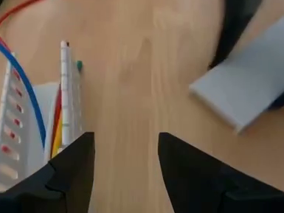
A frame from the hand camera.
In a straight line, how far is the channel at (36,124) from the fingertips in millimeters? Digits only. 128
